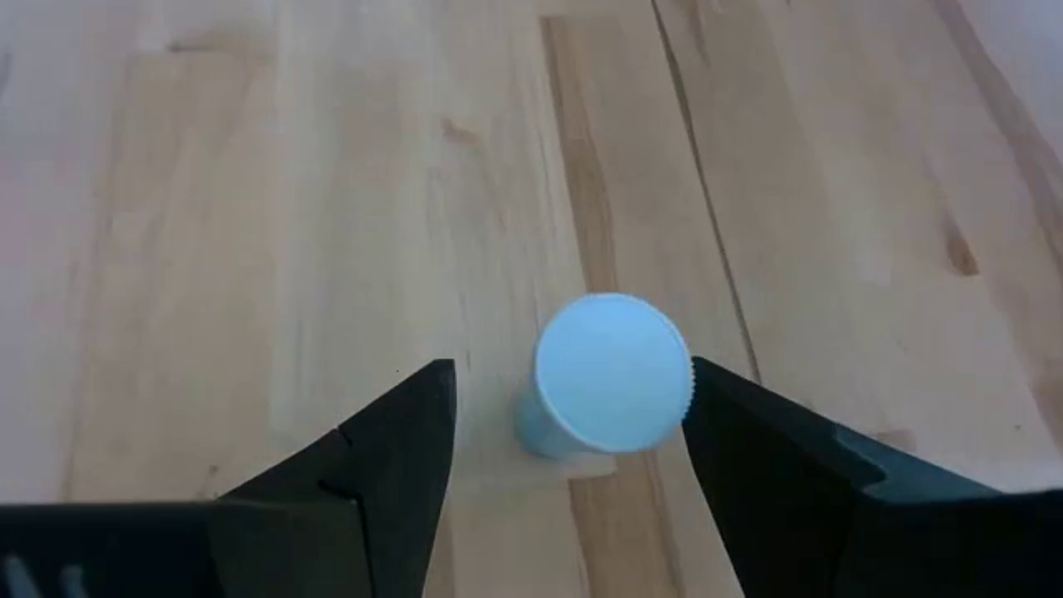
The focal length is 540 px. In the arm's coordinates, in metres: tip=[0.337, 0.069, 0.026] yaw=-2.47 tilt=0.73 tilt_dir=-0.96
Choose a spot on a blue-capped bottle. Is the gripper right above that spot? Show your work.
Blue-capped bottle: at (607, 374)
Spot straight below the gripper: (579, 388)
Error right in the image ~ 0.001 m
Error up in the image ~ -0.002 m
Image right, in the arm's axes = (cos(yaw), sin(yaw)) = (cos(-2.47), sin(-2.47)) = (-0.783, -0.622)
Image up, in the arm's axes = (-sin(yaw), cos(yaw)) = (0.622, -0.783)
Move = error right * image right + error up * image up = 0.001 * (-0.783, -0.622) + (-0.002) * (0.622, -0.783) = (-0.002, 0.001) m
Goal = tip + move = (0.337, 0.069) + (-0.002, 0.001) = (0.335, 0.070) m
Length of the move = sqrt((-0.002)**2 + 0.001**2) = 0.002 m
Lined up (within 0.02 m)? 0.002 < 0.02, so yes
